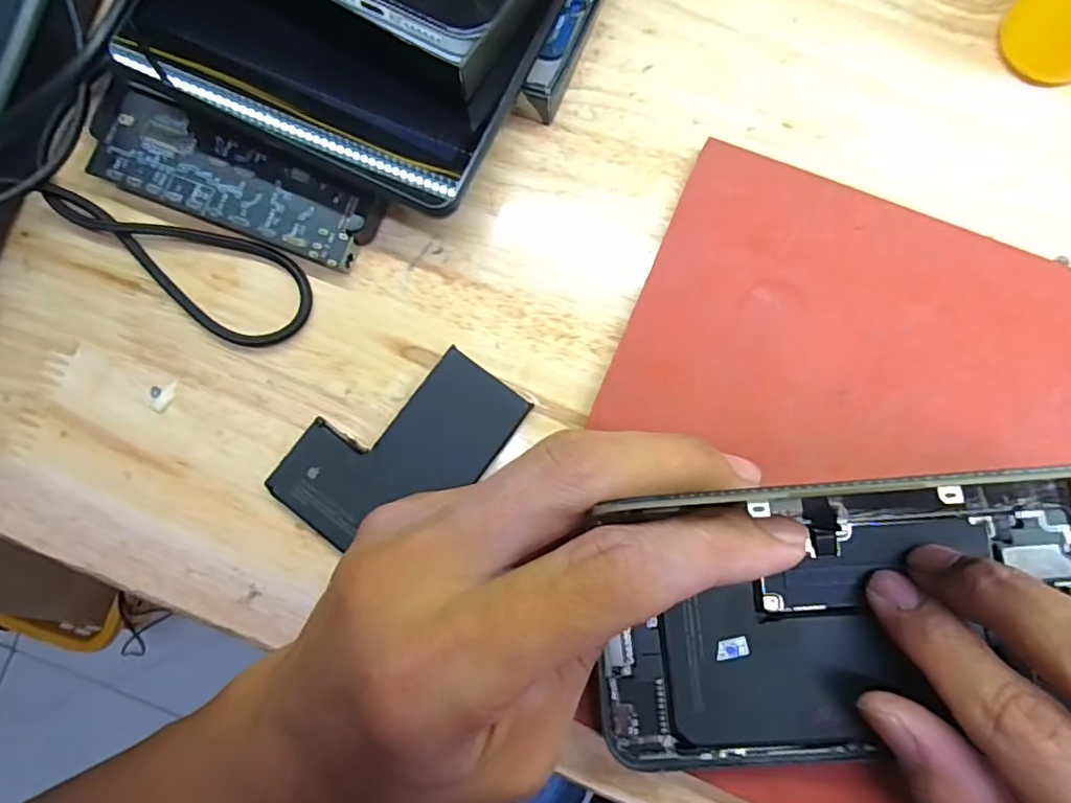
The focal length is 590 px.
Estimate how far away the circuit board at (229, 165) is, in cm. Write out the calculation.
Opposite edges: (92, 121), (358, 244)
Actual size ≈ 10.3 cm
Size in pixels = √((358 − 92)² + (244 − 121)²) = 293 px
Depth = focal length × actual size / size in pixels = 590 × 10.3 / 293 = 20.7 cm
